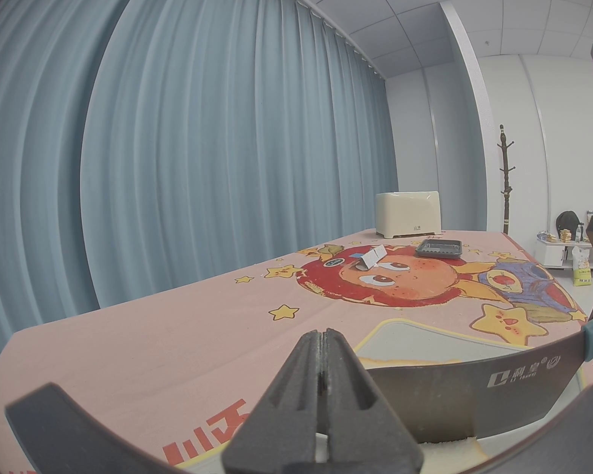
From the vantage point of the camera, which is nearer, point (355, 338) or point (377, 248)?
point (355, 338)

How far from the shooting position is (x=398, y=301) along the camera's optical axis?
0.748ft

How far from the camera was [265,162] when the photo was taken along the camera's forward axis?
107.8cm

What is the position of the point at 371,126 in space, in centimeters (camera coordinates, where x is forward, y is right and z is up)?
(203.0, 86.8, 131.6)

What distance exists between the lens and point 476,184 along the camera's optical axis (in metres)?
1.818

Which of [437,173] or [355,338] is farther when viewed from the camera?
[437,173]

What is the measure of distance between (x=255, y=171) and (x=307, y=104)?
740 millimetres

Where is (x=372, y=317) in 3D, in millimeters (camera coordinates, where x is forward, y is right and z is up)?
(204, 85, -92)

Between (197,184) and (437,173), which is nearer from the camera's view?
(197,184)

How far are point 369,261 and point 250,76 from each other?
123.5 cm

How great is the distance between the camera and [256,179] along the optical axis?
1034 mm

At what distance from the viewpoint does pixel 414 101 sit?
2176 millimetres

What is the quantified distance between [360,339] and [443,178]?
288.4 centimetres

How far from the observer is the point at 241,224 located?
3.297 ft

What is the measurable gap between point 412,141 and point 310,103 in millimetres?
1899

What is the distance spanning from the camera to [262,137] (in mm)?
1053

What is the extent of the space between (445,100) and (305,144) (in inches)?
92.41

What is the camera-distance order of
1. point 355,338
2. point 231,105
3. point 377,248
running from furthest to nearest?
point 231,105
point 377,248
point 355,338

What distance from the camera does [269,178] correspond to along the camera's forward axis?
113.3 centimetres

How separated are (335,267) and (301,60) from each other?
1646 millimetres

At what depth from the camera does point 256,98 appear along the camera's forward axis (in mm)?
986

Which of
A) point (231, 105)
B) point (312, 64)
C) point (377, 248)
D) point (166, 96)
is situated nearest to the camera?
point (377, 248)

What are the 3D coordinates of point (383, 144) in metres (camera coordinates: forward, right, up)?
(2.239, 1.095, 1.193)
